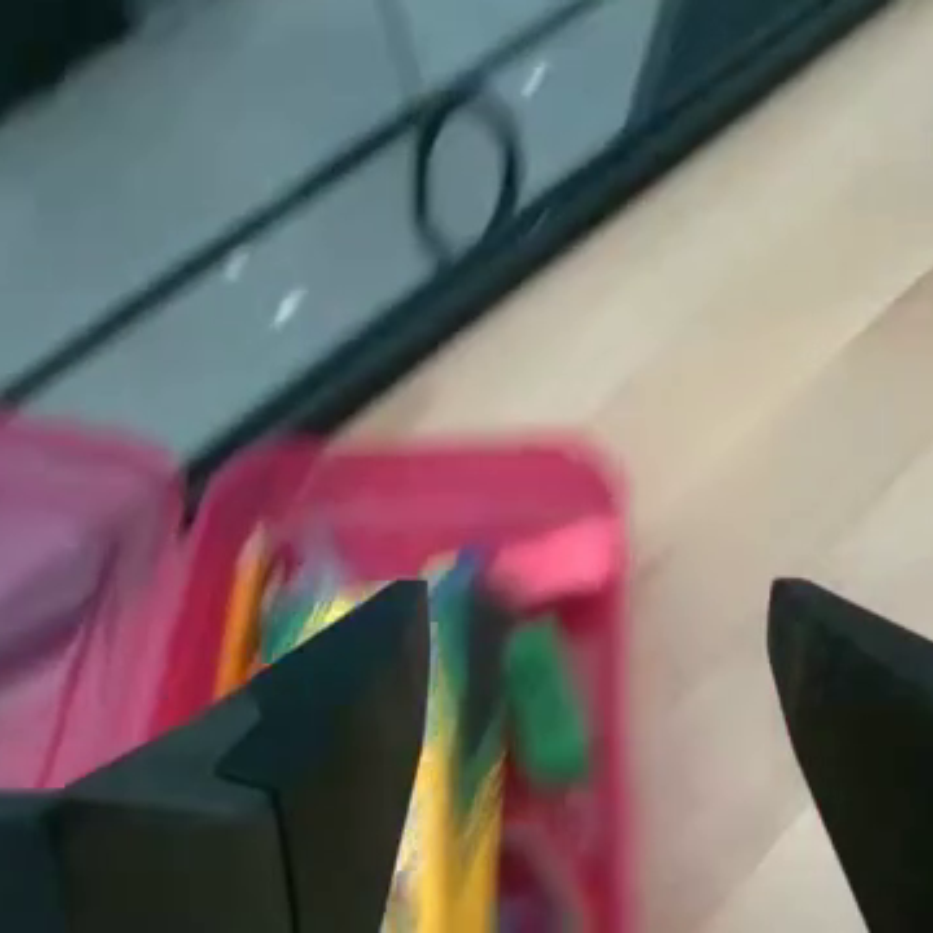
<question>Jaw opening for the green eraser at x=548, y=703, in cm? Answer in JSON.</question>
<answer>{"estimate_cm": 2.0}</answer>
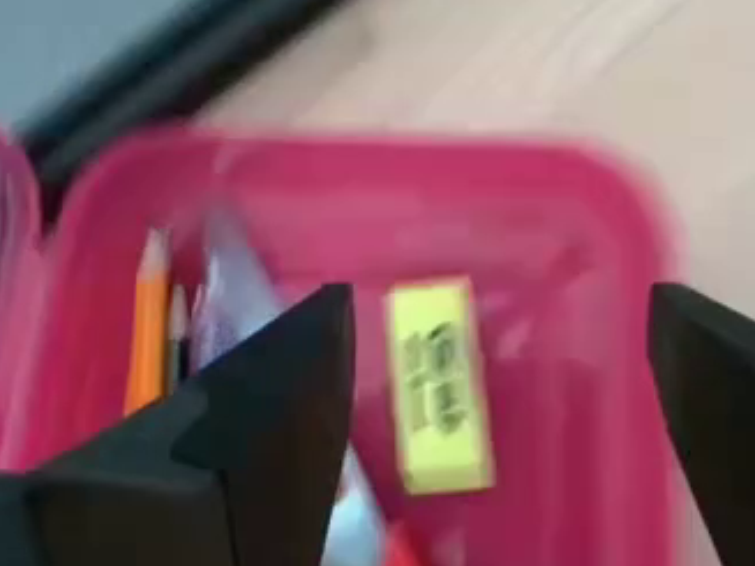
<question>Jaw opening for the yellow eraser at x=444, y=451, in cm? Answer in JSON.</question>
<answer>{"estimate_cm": 2.2}</answer>
